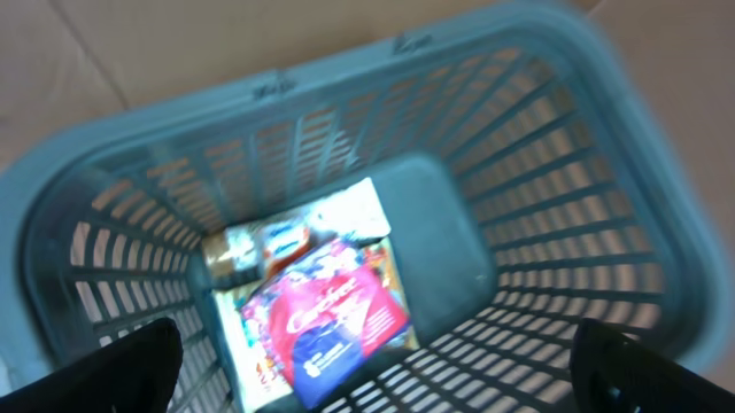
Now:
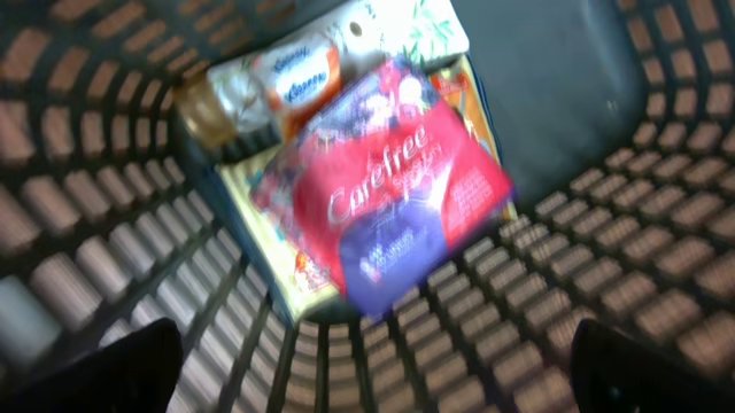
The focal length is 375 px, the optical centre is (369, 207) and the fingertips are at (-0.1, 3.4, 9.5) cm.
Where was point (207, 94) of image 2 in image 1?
[223, 243]
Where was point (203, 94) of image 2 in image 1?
[221, 243]
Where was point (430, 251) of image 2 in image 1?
[352, 360]
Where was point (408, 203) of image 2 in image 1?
[340, 324]
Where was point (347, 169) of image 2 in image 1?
[305, 298]
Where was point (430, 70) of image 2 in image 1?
[363, 244]
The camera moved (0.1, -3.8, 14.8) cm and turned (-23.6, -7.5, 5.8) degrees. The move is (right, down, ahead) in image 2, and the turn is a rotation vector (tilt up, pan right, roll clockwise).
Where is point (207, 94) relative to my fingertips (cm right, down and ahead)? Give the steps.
Match in image 1: (223, 243)
Lens distortion: small
With the camera's turn undone = (223, 243) rotated by (23.6, 7.5, -5.8) degrees = (270, 99)
Shift in x = 270 − 207 = 63 px
Pixels from centre = 270 − 369 = -99 px
Depth = (focal length × move right − pixels from centre × move ahead) ÷ shift = (375 × 0.1 − (-99) × 14.8) ÷ 63 = (37.5 − (-1465.2)) ÷ 63 = 1502.7 ÷ 63 = 23.9 cm
Right of the camera = (x − centre x) × depth ÷ focal length = (207 − 369) × 23.9 ÷ 375 = -10.3 cm
Down from the camera = (y − centre y) × depth ÷ focal length = (94 − 207) × 23.9 ÷ 375 = -7.2 cm
From the fingertips = (right, down, depth) − fingertips = (-10.3, -7.2, 23.9) − (-0.1, 3.4, 9.5) = (-10.2, -10.6, 14.4) cm
Between the fingers? no
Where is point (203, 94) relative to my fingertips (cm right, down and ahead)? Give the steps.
Match in image 1: (221, 243)
Lens distortion: small
With the camera's turn undone = (221, 243) rotated by (23.6, 7.5, -5.8) degrees = (268, 99)
Shift in x = 268 − 203 = 65 px
Pixels from centre = 268 − 369 = -101 px
Depth = (focal length × move right − pixels from centre × move ahead) ÷ shift = (375 × 0.1 − (-101) × 14.8) ÷ 65 = (37.5 − (-1494.8)) ÷ 65 = 1532.3 ÷ 65 = 23.6 cm
Right of the camera ≈ -10.5 cm
Down from the camera ≈ -7.2 cm
From the fingertips = (right, down, depth) − fingertips = (-10.5, -7.2, 23.6) − (-0.1, 3.4, 9.5) = (-10.4, -10.6, 14.1) cm
Between the fingers? no
